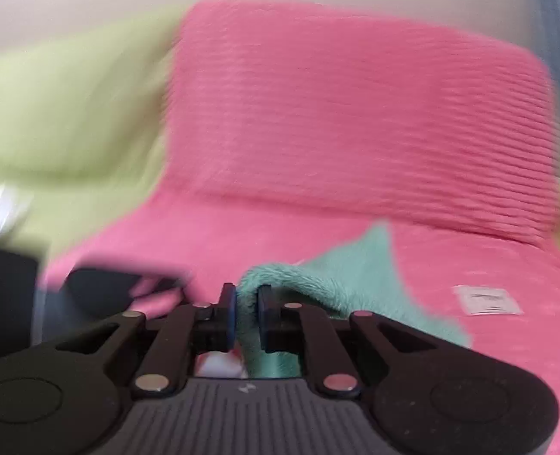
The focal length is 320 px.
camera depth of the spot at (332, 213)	592 millimeters
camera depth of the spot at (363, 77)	546 millimeters
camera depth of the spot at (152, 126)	667 millimeters
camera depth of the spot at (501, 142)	530 millimeters
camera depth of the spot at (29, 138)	675 millimeters
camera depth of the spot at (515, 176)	535 millimeters
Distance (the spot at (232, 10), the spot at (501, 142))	619 millimeters
